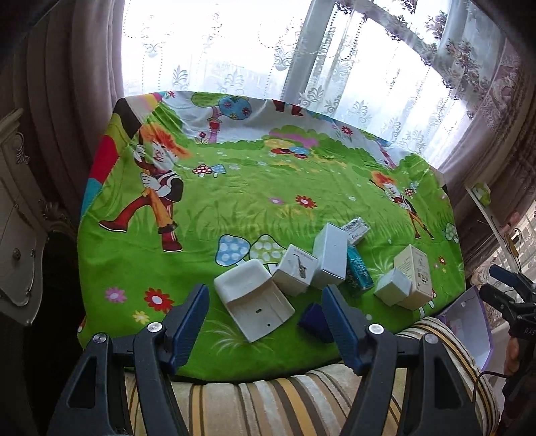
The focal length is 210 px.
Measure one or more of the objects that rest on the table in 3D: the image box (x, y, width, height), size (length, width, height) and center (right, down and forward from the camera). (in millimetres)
white cardboard box: [272, 244, 46, 52], [42, 41, 44], [28, 68, 241] mm
white cardboard box: [214, 259, 81, 83], [82, 62, 27], [-16, 91, 217] mm

